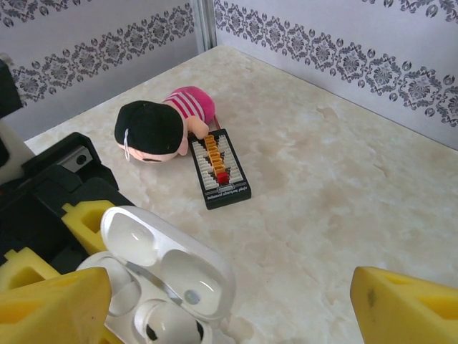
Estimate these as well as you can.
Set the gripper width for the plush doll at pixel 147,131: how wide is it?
0.086 m
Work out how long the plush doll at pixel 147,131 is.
0.172 m
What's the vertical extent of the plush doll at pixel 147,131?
0.096 m
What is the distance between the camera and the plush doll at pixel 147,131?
0.401 m
